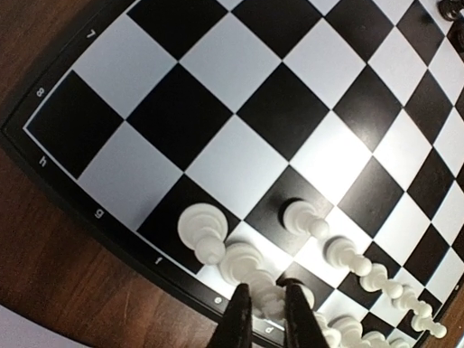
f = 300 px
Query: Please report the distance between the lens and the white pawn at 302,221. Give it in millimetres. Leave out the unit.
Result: 124
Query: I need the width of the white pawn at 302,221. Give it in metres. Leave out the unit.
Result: 0.019
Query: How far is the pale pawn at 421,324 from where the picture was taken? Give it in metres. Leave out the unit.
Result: 0.152
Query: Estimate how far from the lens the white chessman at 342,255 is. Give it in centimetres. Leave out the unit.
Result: 13.1
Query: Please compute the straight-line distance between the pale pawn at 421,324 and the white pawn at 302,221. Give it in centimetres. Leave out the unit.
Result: 12.2
